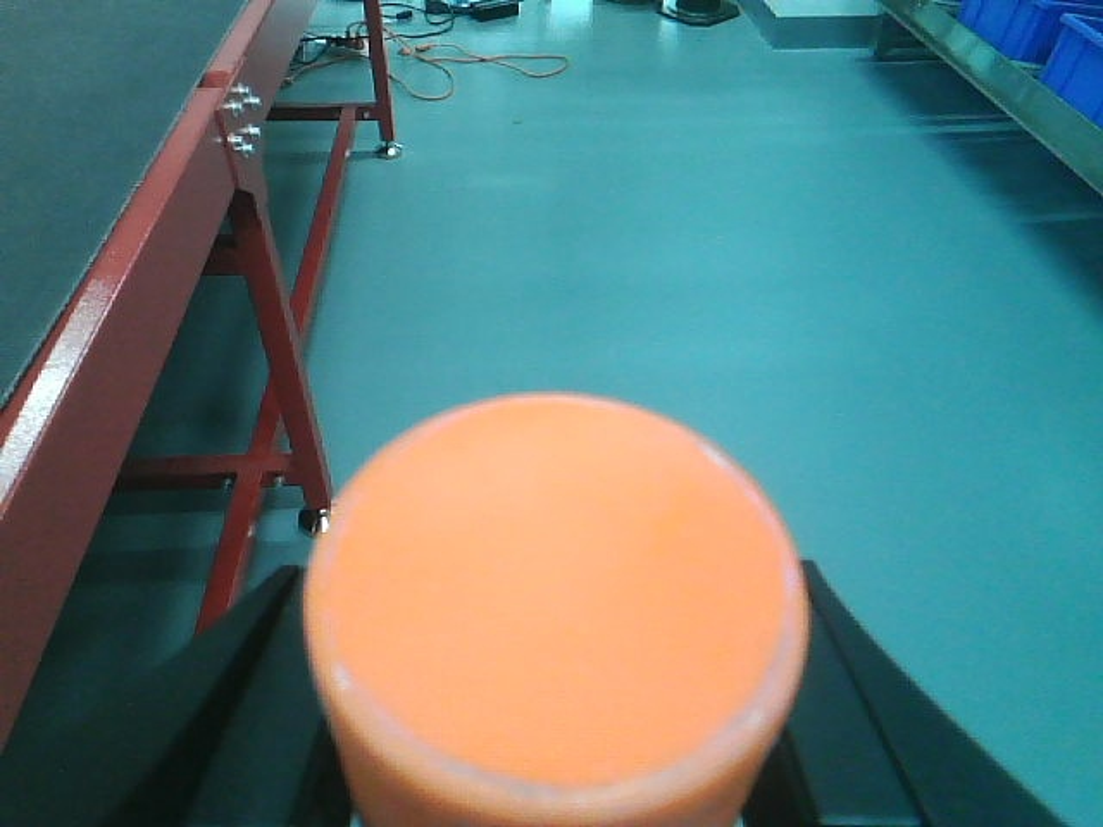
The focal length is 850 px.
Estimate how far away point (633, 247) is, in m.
2.049
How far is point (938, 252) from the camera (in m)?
2.034
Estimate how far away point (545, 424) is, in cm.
10.1
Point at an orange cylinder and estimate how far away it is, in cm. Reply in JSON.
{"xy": [555, 576], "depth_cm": 8.8}
